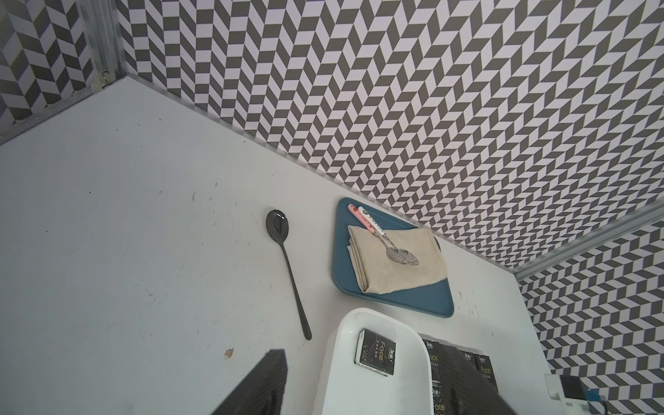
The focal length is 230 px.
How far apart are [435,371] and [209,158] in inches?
21.27

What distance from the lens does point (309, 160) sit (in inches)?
21.96

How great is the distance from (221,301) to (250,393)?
0.976ft

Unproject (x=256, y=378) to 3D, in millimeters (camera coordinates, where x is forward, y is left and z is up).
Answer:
(75, 29, -49)

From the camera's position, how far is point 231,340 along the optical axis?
0.305 meters

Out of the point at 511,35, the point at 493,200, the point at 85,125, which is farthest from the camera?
the point at 493,200

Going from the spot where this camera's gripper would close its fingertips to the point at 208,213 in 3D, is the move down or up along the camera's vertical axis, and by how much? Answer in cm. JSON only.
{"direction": "up", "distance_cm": 5.6}

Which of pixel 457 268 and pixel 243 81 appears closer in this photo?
pixel 243 81

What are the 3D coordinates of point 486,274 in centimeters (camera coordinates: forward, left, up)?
(72.7, -43.6, -16.4)

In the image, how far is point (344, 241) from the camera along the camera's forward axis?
0.489m

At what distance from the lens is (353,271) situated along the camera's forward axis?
0.457 meters

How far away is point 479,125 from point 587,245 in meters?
0.554

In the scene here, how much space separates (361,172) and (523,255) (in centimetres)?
63.3

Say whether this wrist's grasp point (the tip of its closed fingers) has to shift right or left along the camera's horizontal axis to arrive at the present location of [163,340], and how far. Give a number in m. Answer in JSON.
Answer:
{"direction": "left", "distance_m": 0.216}

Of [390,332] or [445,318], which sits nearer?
[390,332]

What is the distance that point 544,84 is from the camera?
42.7 cm

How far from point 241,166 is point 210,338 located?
282 mm

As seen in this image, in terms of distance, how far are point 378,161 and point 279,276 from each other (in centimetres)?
33.5

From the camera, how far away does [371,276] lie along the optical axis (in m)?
0.446

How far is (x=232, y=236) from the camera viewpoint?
14.91 inches

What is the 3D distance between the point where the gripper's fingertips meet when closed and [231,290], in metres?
0.297

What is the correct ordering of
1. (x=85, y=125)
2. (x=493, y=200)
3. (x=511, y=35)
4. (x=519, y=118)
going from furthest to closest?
1. (x=493, y=200)
2. (x=519, y=118)
3. (x=511, y=35)
4. (x=85, y=125)

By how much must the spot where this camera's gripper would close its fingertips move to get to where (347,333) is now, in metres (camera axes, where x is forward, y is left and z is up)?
(0.287, 0.000, -0.128)

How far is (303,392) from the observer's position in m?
0.314

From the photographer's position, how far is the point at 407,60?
16.11 inches

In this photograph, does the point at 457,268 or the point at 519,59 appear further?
the point at 457,268

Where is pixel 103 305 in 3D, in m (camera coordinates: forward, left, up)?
(0.261, 0.275, -0.092)
